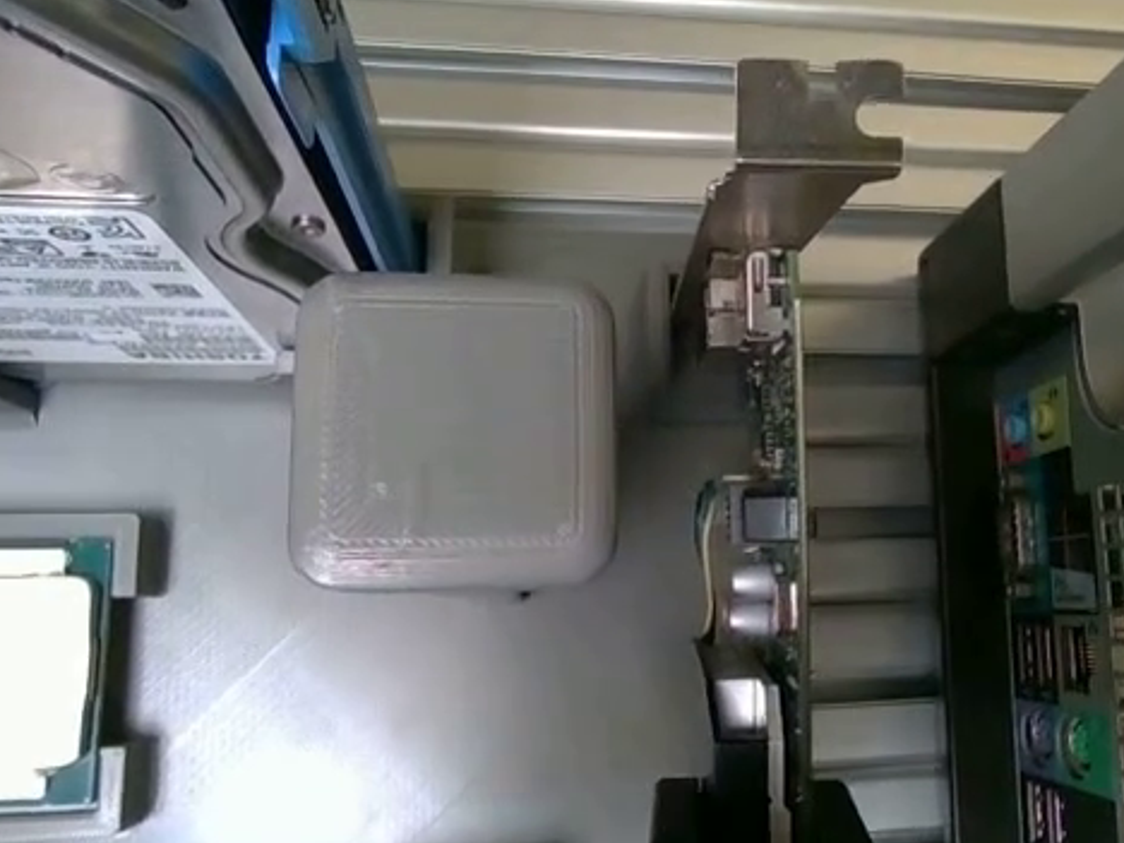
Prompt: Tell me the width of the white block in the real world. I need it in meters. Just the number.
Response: 0.028

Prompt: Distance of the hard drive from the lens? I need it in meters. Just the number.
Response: 0.127

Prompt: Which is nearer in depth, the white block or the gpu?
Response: white block

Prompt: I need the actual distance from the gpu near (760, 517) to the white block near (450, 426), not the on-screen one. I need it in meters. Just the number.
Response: 0.064

